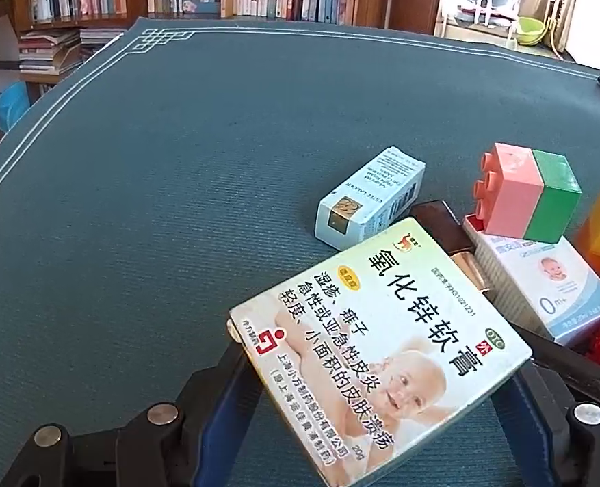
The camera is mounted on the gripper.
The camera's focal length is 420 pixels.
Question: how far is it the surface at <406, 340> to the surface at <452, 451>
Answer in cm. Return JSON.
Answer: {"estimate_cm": 8.3}

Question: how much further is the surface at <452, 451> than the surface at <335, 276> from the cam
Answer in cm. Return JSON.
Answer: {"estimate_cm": 4.1}

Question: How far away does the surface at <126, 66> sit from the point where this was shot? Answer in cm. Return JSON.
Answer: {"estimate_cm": 37.7}

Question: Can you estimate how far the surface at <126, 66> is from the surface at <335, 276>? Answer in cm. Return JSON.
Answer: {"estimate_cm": 38.8}

